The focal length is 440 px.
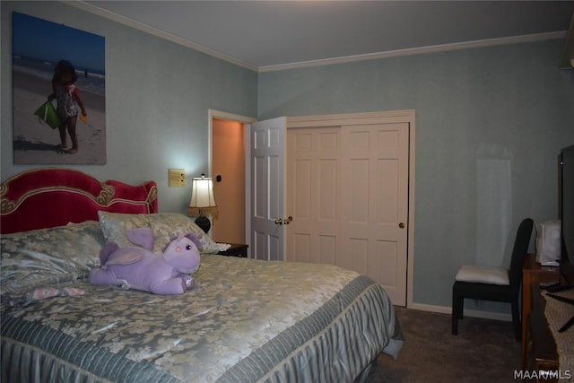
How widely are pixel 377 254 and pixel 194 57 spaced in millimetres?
2700

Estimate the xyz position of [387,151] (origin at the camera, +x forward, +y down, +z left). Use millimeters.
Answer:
(4609, -419, -1038)

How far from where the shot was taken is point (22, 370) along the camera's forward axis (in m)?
1.89

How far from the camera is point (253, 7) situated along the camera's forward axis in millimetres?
3223

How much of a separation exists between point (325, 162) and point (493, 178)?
1.73 meters

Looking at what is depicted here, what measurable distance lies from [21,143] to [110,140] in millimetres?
676

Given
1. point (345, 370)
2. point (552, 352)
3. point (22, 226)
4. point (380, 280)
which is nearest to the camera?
point (552, 352)

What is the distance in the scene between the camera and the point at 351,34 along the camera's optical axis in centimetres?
389

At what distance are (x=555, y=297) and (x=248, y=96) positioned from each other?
3.72 meters

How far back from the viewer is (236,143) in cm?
599

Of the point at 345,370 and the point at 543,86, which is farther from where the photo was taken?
the point at 543,86

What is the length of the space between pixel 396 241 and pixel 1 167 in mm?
3510

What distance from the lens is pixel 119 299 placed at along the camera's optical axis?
7.15 feet

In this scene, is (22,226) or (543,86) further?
(543,86)

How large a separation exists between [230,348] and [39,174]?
1906 millimetres

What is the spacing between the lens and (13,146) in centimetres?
271

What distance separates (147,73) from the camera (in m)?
3.65

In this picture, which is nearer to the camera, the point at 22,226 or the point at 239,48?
the point at 22,226

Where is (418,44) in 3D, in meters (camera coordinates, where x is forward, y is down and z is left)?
(4.21, -1.40, -1.25)

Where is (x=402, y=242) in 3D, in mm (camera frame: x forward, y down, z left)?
(4570, 526, -1187)

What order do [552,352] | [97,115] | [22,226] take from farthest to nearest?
1. [97,115]
2. [22,226]
3. [552,352]

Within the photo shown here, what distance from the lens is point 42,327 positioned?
191 cm

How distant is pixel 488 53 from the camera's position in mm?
4117
